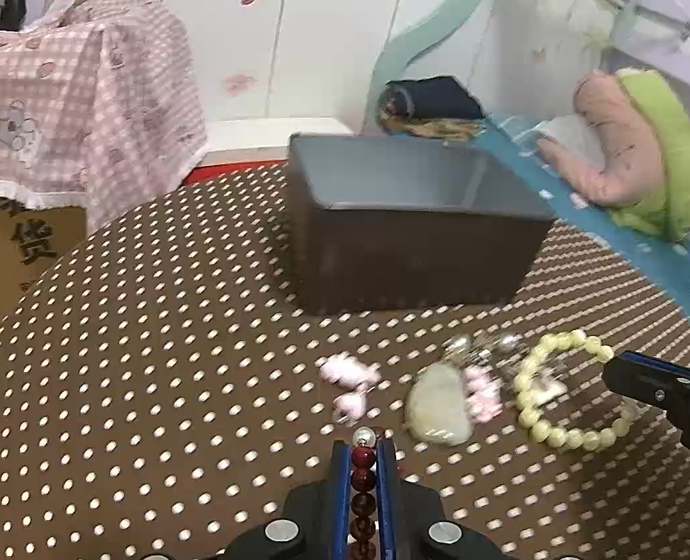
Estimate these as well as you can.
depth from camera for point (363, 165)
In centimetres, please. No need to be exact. Approximately 23 centimetres
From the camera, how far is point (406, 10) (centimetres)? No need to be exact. Approximately 130 centimetres
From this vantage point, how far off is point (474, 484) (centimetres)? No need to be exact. Approximately 16 centimetres
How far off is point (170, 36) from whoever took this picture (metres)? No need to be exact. Approximately 0.89 metres
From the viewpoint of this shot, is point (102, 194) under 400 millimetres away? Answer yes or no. No
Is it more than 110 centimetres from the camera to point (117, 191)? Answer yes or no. No
